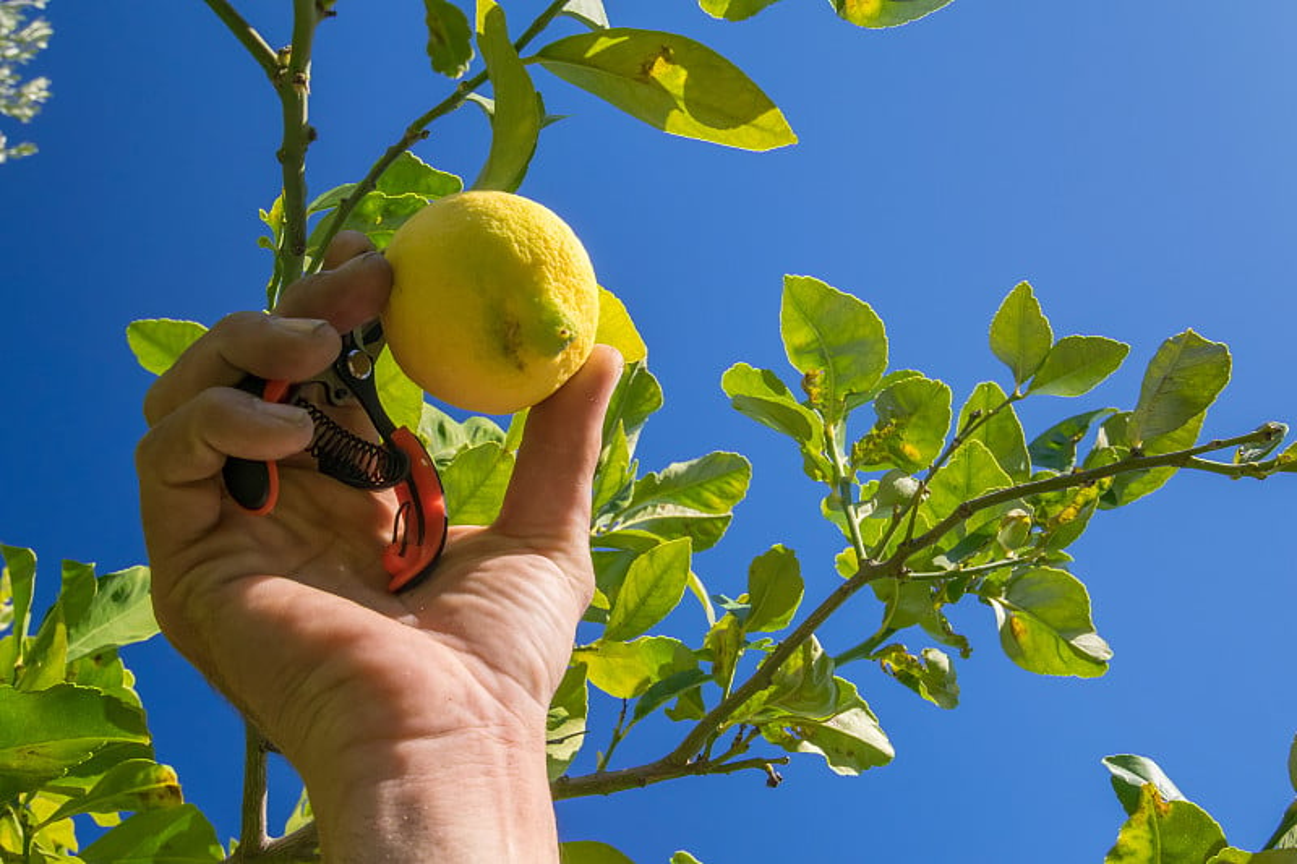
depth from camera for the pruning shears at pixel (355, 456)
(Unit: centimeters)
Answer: Approximately 52.2 cm.
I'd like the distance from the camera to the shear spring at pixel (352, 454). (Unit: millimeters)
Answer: Approximately 521 mm.
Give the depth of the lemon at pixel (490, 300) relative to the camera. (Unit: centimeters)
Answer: Approximately 48.9 cm.
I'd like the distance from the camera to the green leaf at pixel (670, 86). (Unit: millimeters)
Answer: Approximately 522 mm.
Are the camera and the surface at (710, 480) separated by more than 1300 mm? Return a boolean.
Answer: False
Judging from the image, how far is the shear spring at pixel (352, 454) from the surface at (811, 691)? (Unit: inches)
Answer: Approximately 6.6 in.
